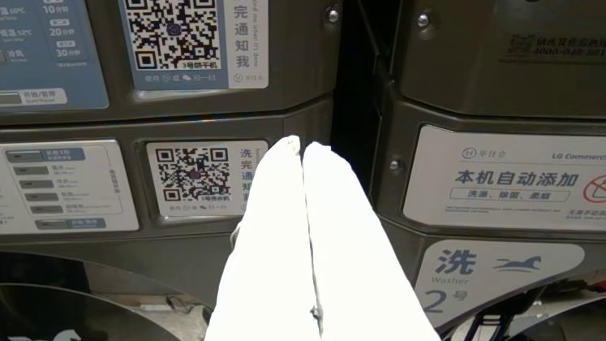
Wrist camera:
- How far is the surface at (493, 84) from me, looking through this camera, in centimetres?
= 41.5
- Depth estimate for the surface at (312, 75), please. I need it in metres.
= 0.424
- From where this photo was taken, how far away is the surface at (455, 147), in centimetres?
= 45.8
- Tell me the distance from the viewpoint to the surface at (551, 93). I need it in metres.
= 0.422
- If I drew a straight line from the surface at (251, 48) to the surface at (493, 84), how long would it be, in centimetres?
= 18.4
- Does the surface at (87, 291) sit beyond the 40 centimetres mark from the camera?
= Yes
